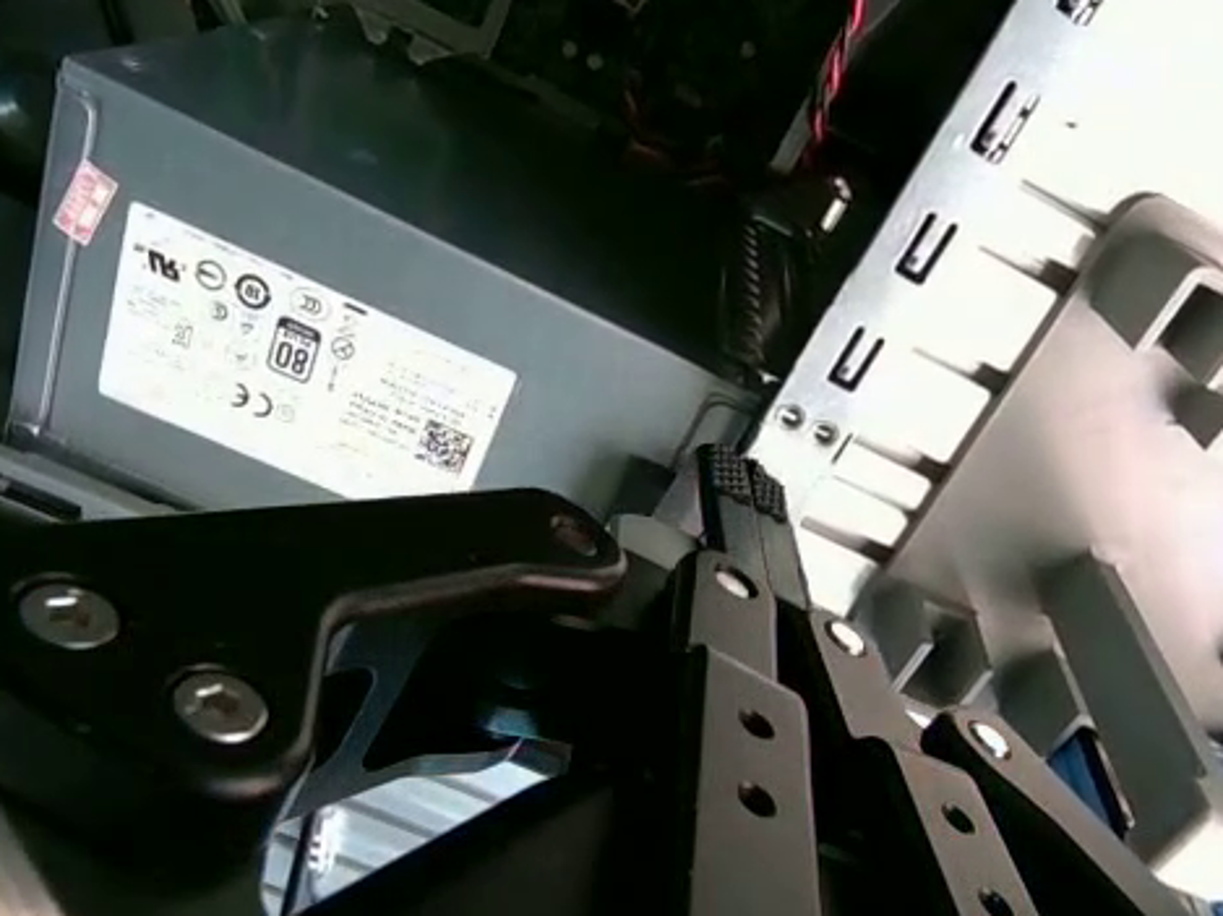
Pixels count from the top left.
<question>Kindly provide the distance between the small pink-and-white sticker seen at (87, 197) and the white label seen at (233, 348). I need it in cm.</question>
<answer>3.6 cm</answer>
